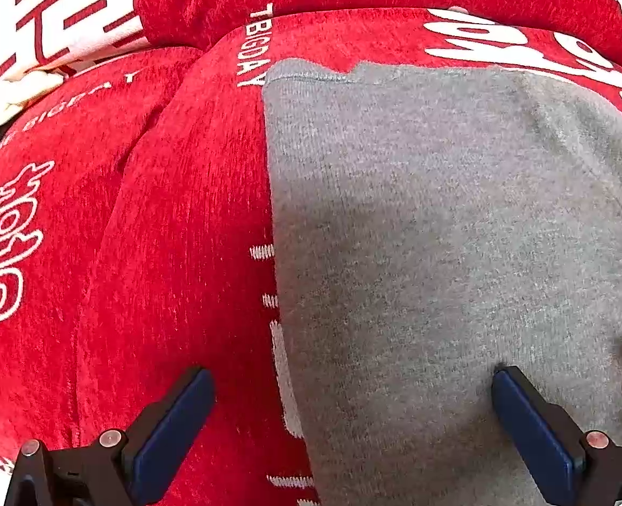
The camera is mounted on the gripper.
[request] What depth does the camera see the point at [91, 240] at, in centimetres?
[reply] 21.8cm
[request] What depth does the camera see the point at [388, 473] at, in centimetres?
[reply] 8.5cm
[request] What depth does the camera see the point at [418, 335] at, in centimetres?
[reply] 9.9cm
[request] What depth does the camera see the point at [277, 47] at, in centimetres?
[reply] 29.3cm
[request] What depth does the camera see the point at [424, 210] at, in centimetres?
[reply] 11.7cm
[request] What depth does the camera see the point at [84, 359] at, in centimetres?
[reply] 17.1cm
